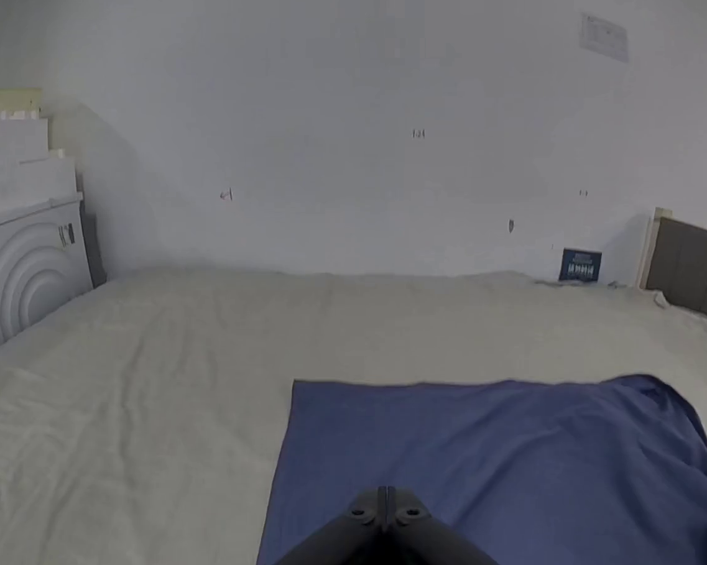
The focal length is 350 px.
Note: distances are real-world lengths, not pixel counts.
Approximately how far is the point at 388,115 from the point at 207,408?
0.983 m

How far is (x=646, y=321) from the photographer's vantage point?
2.405 ft

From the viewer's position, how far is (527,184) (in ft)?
3.564

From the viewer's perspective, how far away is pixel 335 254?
3.952 feet

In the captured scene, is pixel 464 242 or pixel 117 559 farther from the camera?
pixel 464 242

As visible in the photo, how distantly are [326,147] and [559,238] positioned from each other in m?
0.864

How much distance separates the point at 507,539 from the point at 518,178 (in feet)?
3.627

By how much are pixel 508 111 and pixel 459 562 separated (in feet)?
4.106

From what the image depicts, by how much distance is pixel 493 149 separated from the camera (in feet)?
3.488

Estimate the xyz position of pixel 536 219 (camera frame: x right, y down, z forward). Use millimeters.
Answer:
(632, -238, 1117)

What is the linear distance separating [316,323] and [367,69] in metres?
0.833

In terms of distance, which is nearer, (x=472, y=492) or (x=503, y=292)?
(x=472, y=492)

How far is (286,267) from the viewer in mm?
1229

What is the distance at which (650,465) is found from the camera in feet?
0.968

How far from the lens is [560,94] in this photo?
978 millimetres

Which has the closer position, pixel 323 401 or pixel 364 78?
pixel 323 401

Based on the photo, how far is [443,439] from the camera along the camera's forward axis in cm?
40.1

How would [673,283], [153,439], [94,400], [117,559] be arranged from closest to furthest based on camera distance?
[117,559]
[153,439]
[94,400]
[673,283]

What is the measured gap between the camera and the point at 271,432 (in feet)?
1.369

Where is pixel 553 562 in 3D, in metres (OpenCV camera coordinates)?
(0.185, 0.258, 0.219)

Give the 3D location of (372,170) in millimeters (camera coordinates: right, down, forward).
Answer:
(58, -365, 1117)

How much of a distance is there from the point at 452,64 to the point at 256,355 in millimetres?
1046

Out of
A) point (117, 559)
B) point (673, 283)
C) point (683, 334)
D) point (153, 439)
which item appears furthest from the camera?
point (673, 283)
